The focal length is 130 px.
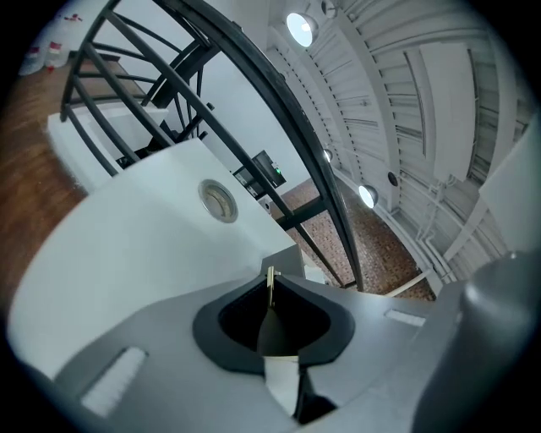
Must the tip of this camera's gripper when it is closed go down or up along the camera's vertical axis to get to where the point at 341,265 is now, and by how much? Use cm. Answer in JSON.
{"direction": "down", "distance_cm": 126.2}

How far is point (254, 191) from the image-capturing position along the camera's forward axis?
6.919 m

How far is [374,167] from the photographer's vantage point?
3.050 meters

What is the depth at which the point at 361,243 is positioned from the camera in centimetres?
297.1

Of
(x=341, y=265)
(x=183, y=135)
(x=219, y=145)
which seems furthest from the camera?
(x=219, y=145)

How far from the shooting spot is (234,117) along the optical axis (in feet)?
13.644

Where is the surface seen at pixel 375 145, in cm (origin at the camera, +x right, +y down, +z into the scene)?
(262.1, -175.9, 238.4)

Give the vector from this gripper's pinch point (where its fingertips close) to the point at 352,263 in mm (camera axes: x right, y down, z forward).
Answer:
(639, 317, 750)

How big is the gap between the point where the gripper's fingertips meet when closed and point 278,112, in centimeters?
39.3

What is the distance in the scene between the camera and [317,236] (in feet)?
13.251

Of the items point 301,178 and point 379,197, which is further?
point 301,178

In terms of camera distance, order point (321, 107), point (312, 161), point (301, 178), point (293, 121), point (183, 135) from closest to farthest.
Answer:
point (293, 121), point (312, 161), point (183, 135), point (321, 107), point (301, 178)

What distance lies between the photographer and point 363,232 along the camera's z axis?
3.123 m

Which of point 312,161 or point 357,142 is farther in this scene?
point 357,142

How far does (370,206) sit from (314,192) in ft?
11.240

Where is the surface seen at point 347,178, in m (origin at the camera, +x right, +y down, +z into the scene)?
(3.185, -1.517, 4.643)

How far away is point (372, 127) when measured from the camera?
2100 millimetres

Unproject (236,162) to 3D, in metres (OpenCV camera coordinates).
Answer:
(-1.477, -2.344, 5.289)

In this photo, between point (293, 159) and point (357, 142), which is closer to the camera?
point (357, 142)

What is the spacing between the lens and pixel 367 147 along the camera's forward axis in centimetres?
279.8

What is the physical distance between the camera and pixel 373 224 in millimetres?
3038

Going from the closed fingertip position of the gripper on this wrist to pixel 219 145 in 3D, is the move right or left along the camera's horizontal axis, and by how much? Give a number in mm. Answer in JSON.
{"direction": "left", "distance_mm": 2086}

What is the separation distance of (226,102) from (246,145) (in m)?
1.880

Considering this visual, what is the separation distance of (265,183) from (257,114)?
17.718 ft

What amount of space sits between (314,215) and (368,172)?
4.492m

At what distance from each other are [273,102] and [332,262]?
12.216 feet

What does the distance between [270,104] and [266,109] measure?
5.399 metres
